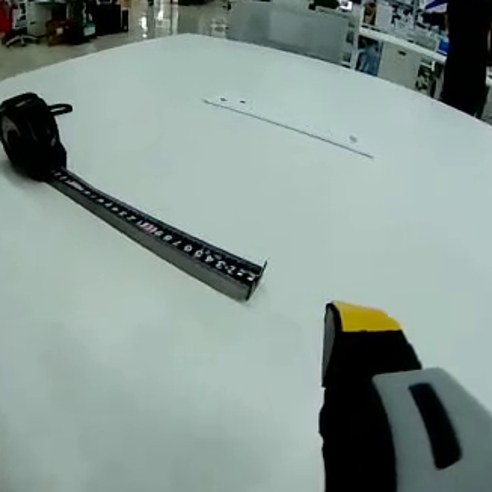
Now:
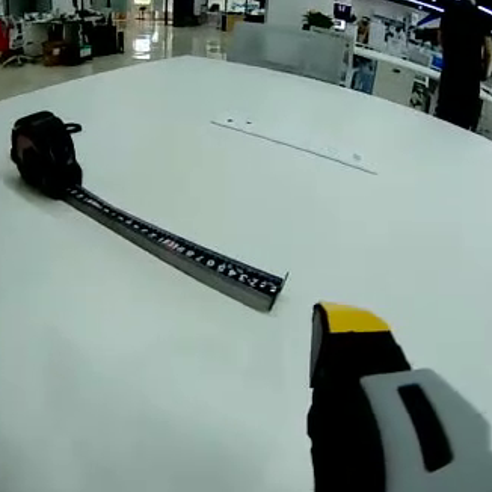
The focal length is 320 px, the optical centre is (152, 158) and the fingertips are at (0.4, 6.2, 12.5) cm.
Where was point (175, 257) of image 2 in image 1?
[154, 241]
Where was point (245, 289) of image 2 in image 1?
[222, 276]
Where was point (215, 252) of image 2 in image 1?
[193, 237]
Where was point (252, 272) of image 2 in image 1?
[230, 259]
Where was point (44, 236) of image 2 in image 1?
[28, 221]
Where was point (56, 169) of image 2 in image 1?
[39, 151]
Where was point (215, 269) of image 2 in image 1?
[192, 254]
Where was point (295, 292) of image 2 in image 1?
[272, 282]
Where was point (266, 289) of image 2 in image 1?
[244, 277]
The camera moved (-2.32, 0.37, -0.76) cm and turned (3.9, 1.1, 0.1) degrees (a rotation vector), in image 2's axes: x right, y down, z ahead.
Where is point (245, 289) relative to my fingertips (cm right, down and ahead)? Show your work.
In image 1: (222, 276)
Lens distortion: too large to triangulate
Depth ≈ 21.8 cm
Right of the camera ≈ 7.0 cm
Down from the camera ≈ 9.8 cm
Offset = (right, down, depth) - fingertips = (7.0, 9.8, 21.8) - (0.4, 6.2, 12.5) = (6.6, 3.6, 9.3) cm
Between the fingers? no
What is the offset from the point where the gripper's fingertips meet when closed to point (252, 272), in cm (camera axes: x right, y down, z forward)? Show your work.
In image 1: (230, 259)
Lens distortion: too large to triangulate
Depth ≈ 22.9 cm
Right of the camera ≈ 7.8 cm
Down from the camera ≈ 8.9 cm
Offset = (right, down, depth) - fingertips = (7.8, 8.9, 22.9) - (0.4, 6.2, 12.5) = (7.4, 2.7, 10.4) cm
Between the fingers? no
